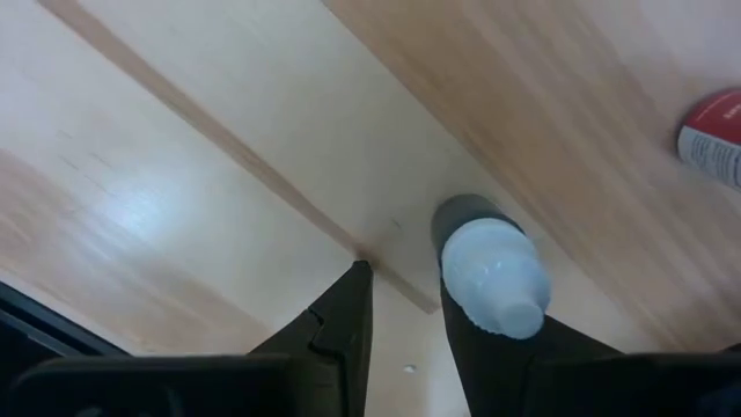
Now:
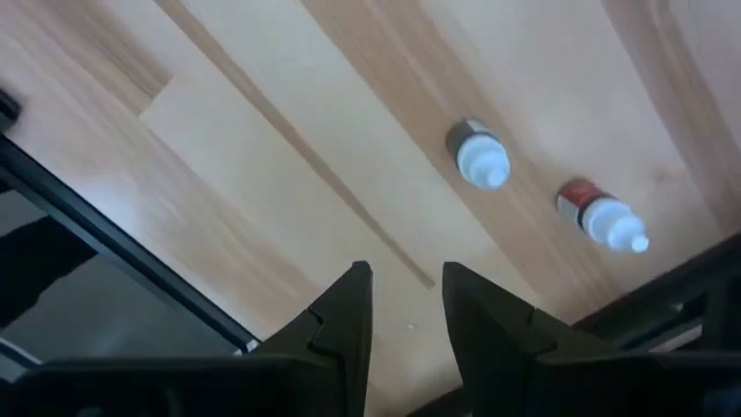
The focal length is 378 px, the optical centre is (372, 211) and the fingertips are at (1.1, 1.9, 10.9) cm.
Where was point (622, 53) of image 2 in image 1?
out of view
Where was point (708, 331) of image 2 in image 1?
out of view
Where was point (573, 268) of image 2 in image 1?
[699, 263]
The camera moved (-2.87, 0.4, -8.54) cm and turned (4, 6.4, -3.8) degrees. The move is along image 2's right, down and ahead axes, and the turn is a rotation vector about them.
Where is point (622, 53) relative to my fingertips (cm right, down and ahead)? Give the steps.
Same point in image 1: out of view, so can't triangulate
Estimated depth ≈ 15.1 cm
Right of the camera = (x − centre x) × depth / focal length = (622 − 372) × 15.1 / 378 = 10.0 cm
Down from the camera = (y − centre y) × depth / focal length = (53 − 211) × 15.1 / 378 = -6.3 cm
Offset = (right, down, depth) − fingertips = (10.0, -6.3, 15.1) − (1.1, 1.9, 10.9) = (8.9, -8.2, 4.2) cm
Between the fingers? no
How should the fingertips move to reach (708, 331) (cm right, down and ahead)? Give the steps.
Same point in image 1: out of view, so can't triangulate
Estimated depth ≈ 18.4 cm
Right of the camera ≈ 16.5 cm
Down from the camera ≈ 5.9 cm
Offset = (right, down, depth) − fingertips = (16.5, 5.9, 18.4) − (1.1, 1.9, 10.9) = (15.4, 4.0, 7.5) cm
Between the fingers? no
